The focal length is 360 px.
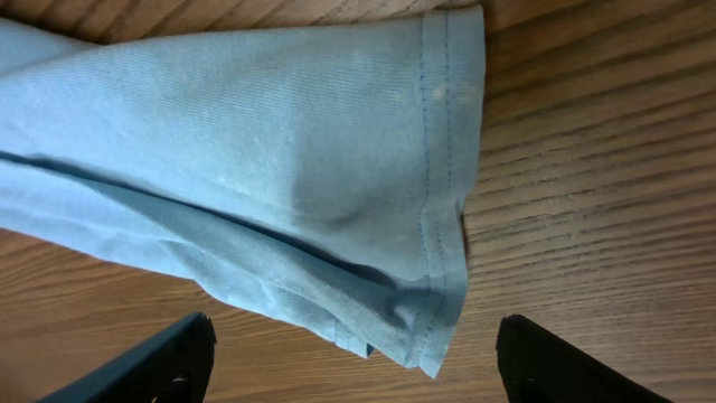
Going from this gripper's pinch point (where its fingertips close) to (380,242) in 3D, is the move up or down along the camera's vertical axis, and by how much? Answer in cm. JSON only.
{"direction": "up", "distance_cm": 1.8}

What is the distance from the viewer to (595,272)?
0.454 ft

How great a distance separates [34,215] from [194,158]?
0.132m

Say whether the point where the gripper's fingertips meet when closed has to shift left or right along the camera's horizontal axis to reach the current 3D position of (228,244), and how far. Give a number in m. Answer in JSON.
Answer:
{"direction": "left", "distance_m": 0.057}

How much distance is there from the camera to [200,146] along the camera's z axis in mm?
137

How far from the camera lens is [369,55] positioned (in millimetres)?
109

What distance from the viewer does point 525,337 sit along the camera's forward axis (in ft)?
0.263

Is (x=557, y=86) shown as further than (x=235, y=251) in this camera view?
No

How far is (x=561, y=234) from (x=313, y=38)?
111mm

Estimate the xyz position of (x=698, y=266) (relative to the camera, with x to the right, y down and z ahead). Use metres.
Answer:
(0.121, 0.024, 0.126)

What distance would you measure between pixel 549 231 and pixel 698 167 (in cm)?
4.6

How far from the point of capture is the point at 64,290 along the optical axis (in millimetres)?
258

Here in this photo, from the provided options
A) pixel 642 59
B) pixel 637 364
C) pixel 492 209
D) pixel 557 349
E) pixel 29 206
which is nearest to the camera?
pixel 557 349

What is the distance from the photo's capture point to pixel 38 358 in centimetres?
34.2

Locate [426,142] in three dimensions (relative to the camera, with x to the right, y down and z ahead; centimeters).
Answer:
(2.4, -1.9, 12.0)

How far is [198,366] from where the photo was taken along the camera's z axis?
0.086m

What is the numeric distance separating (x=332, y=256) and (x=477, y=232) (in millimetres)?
60

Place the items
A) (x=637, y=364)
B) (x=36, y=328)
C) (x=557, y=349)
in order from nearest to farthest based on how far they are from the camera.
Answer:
(x=557, y=349)
(x=637, y=364)
(x=36, y=328)

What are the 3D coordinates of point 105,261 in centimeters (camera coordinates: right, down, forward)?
(-15.4, 3.8, 22.3)

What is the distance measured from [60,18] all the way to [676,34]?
20.6cm

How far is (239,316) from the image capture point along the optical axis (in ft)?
0.708

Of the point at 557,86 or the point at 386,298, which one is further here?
the point at 386,298

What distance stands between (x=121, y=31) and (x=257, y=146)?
70 millimetres

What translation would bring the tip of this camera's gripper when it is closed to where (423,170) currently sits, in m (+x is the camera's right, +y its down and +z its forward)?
(0.024, -0.045, 0.031)

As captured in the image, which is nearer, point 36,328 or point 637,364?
point 637,364

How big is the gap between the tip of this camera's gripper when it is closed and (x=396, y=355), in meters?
0.093

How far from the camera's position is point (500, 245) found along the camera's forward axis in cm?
14.3
